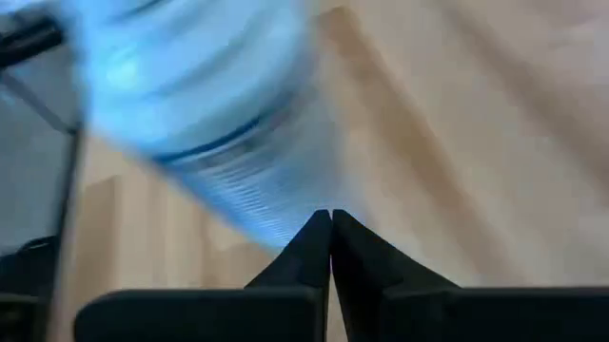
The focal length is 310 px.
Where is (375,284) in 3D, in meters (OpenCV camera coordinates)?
(0.015, 0.023, 0.062)

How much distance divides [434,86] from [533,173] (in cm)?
9.6

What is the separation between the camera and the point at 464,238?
18.9 centimetres

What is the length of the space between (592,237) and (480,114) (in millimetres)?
101

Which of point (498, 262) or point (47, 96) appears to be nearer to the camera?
point (498, 262)

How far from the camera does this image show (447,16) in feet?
0.929

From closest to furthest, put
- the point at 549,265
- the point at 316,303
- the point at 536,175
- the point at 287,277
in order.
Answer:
1. the point at 316,303
2. the point at 287,277
3. the point at 549,265
4. the point at 536,175

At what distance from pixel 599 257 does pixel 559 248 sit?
0.017 m

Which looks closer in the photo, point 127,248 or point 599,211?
point 599,211

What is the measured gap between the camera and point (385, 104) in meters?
0.254

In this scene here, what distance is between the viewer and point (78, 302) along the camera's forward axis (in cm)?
24.1

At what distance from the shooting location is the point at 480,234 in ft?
0.615

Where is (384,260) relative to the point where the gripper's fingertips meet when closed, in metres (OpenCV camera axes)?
(0.008, 0.001, -0.041)

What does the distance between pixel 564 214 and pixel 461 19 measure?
0.189 m

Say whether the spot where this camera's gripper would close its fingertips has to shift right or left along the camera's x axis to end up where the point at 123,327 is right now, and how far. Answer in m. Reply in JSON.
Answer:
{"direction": "left", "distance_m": 0.031}

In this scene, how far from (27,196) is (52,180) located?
28 mm

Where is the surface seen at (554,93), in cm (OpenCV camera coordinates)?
(18.0, -5.5, 21.9)

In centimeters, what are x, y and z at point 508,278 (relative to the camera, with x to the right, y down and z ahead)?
(11.6, 6.0, 17.2)

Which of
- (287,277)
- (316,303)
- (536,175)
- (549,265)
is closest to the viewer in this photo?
(316,303)

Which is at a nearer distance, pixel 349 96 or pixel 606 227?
pixel 606 227

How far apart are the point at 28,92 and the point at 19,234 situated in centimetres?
23.8

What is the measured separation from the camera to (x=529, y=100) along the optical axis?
222 millimetres

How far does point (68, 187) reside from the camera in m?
0.309

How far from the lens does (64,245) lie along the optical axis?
0.273 meters

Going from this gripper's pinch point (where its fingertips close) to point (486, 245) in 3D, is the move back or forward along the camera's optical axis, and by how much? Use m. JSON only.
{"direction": "forward", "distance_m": 0.075}

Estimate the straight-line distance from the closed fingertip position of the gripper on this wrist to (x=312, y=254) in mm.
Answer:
40

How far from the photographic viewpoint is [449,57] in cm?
26.0
